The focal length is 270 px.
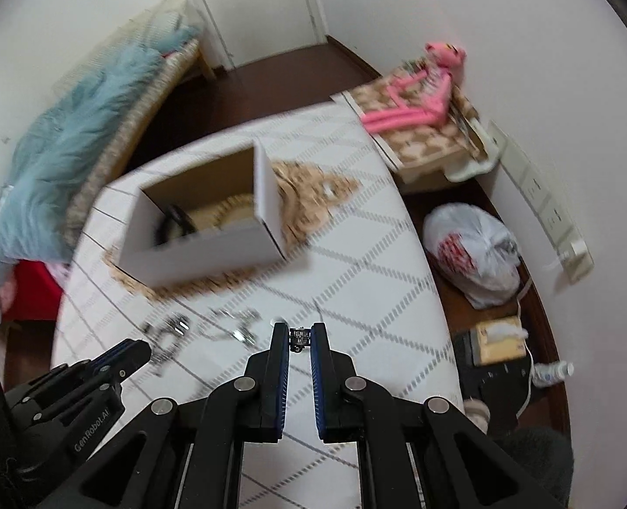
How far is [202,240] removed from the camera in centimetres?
22.8

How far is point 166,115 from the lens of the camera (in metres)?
1.680

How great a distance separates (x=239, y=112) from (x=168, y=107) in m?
0.980

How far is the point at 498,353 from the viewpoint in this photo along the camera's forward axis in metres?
0.477

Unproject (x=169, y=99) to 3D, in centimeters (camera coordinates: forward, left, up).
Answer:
(189.1, 127.3, 142.0)

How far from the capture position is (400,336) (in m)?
0.217

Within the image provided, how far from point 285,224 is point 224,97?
5.770ft

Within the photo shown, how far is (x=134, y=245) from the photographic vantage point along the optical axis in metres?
0.272

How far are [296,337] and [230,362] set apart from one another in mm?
148

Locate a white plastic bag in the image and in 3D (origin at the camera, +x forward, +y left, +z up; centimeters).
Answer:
[474,253], at (50.7, -34.8, 0.5)

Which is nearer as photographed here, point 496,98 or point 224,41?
point 496,98

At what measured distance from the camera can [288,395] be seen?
20.9 centimetres

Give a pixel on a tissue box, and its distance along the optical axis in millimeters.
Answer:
(497,340), 482 millimeters

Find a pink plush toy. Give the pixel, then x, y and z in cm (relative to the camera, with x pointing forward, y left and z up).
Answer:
(423, 92), at (65.0, -33.3, 48.1)

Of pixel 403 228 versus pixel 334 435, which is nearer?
pixel 334 435

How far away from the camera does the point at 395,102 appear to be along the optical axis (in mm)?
749

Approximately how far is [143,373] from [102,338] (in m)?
0.104

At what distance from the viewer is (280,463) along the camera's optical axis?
0.177 meters

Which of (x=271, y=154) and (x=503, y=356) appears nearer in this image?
(x=271, y=154)

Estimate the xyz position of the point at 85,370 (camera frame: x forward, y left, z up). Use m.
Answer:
(0.126, 0.160, -0.082)
